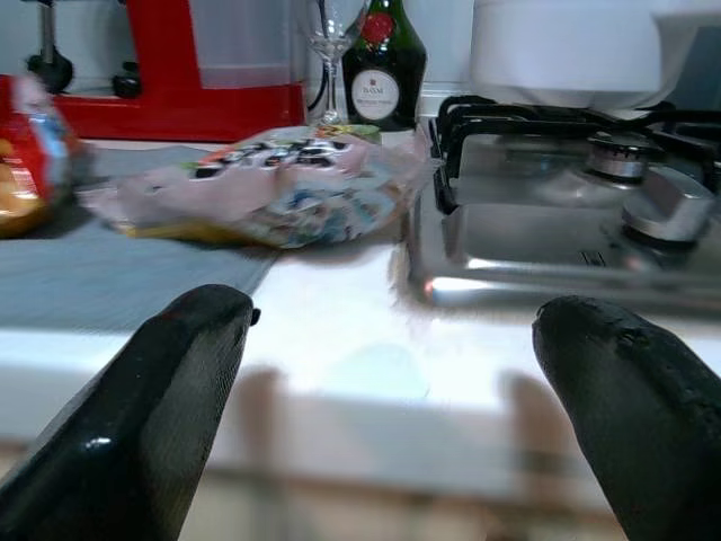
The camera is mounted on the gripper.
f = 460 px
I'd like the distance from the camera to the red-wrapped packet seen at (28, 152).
roughly 218 mm
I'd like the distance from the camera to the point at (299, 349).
roughly 145 mm
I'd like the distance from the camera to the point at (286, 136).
roughly 205 mm
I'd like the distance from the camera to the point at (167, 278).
roughly 181 mm
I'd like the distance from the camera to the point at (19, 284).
roughly 177 mm
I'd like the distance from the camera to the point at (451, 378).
roughly 131 mm
